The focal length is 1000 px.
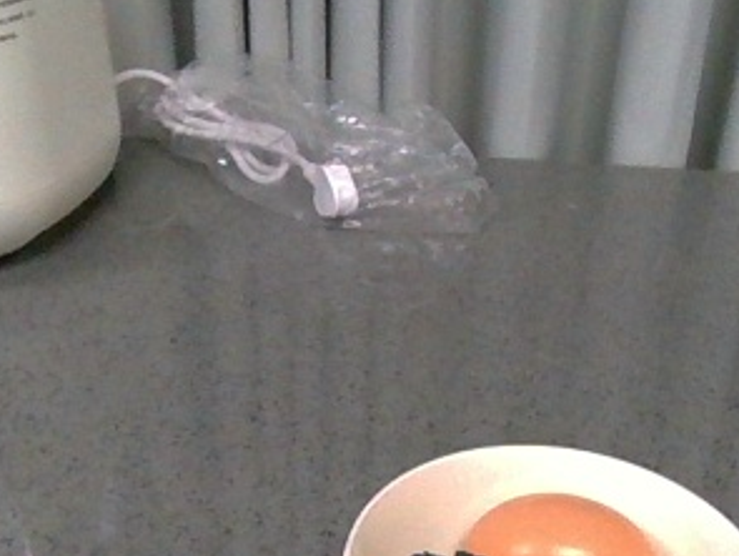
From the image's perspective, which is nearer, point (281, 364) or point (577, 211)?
point (281, 364)

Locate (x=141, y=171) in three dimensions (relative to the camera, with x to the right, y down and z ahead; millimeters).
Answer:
(-150, -69, 659)

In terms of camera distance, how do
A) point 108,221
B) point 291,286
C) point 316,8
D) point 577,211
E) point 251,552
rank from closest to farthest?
point 251,552 → point 291,286 → point 108,221 → point 577,211 → point 316,8

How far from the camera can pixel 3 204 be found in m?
0.499

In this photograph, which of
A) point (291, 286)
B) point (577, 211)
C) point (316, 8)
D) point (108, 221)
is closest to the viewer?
point (291, 286)

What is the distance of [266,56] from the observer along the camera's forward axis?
694 millimetres

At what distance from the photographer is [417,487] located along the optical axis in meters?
0.303

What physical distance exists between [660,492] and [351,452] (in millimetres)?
132

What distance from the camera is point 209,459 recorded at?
38.6cm

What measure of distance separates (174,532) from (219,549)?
0.019 metres

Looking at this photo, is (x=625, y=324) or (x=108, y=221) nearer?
(x=625, y=324)

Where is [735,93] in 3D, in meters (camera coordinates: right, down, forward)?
(0.254, -0.127, 0.710)

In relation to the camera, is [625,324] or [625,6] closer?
[625,324]

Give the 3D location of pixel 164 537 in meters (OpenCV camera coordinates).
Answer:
(-0.073, 0.092, 0.344)

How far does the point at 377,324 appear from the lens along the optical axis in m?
0.489

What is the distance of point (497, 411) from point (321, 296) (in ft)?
0.418

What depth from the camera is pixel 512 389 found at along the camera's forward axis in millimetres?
439

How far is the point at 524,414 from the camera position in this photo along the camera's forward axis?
1.387 feet

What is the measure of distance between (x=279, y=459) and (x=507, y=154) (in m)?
0.401

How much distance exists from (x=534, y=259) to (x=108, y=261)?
0.768 ft

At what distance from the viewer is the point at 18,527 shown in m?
0.348

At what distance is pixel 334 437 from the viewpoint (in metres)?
0.403

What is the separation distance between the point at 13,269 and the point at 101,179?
0.087 metres
